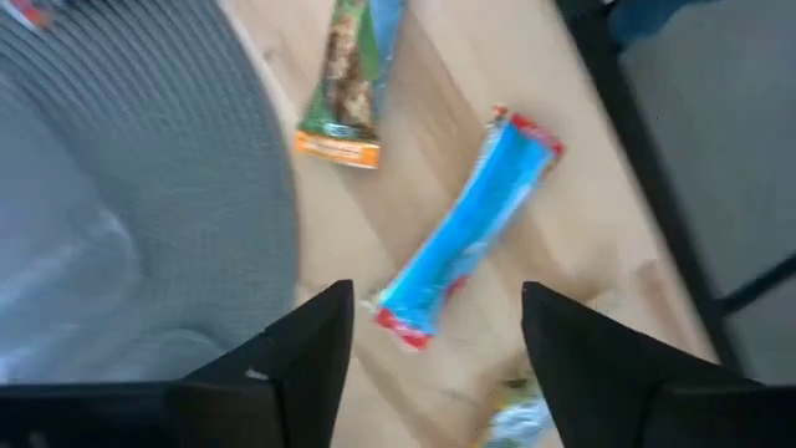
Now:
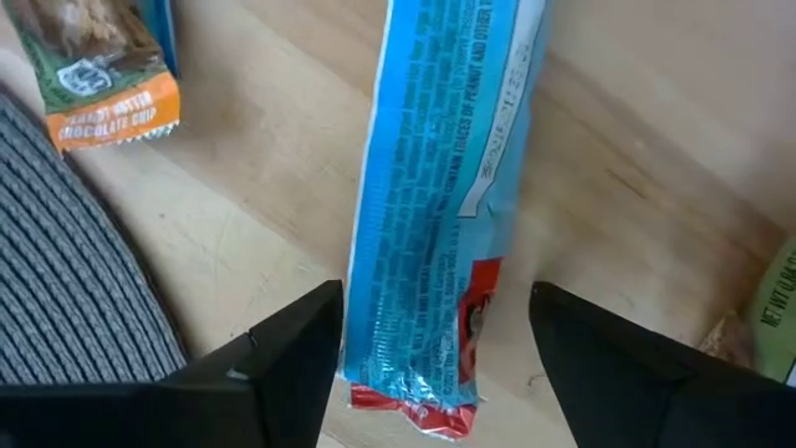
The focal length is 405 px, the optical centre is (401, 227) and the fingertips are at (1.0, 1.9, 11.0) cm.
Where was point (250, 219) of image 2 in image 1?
[362, 219]
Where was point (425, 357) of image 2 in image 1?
[426, 305]
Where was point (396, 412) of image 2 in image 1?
[396, 331]
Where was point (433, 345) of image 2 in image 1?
[431, 300]
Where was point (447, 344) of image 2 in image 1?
[437, 302]
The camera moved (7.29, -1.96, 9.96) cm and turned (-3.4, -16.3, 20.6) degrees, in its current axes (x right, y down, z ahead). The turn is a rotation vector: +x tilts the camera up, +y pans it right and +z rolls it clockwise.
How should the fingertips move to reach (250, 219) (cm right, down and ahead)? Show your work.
Same point in image 1: (362, 219)
Lens distortion: small
With the camera's turn undone = (362, 219) rotated by (3.4, 16.3, -20.6) degrees = (471, 189)
Shift in x = 471 - 250 = 221 px
Pixels from centre = 471 - 401 = 70 px
Depth = (focal length × move right - pixels from centre × move ahead) / shift = (405 × 7.29 - 70 × 9.96) / 221 = (2952.45 - 697.2) / 221 = 2255.25 / 221 = 10.2 cm
Right of the camera = (x - centre x) × depth / focal length = (250 - 401) × 10.2 / 405 = -3.8 cm
Down from the camera = (y - centre y) × depth / focal length = (219 - 227) × 10.2 / 405 = -0.2 cm
Offset = (right, down, depth) - fingertips = (-3.8, -0.2, 10.2) - (1.0, 1.9, 11.0) = (-4.8, -2.1, -0.8) cm
Would closing now pinch that exact spot? no
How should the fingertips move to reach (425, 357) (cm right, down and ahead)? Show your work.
Same point in image 1: (426, 305)
Lens distortion: small
With the camera's turn undone = (426, 305) rotated by (3.4, 16.3, -20.6) degrees = (568, 249)
Shift in x = 568 - 425 = 143 px
Pixels from centre = 568 - 401 = 167 px
Depth = (focal length × move right - pixels from centre × move ahead) / shift = (405 × 7.29 - 167 × 9.96) / 143 = (2952.45 - 1663.32) / 143 = 1289.13 / 143 = 9.0 cm
Right of the camera = (x - centre x) × depth / focal length = (425 - 401) × 9.0 / 405 = 0.5 cm
Down from the camera = (y - centre y) × depth / focal length = (357 - 227) × 9.0 / 405 = 2.9 cm
Offset = (right, down, depth) - fingertips = (0.5, 2.9, 9.0) - (1.0, 1.9, 11.0) = (-0.5, 1.0, -2.0) cm
Would closing now pinch that exact spot? yes
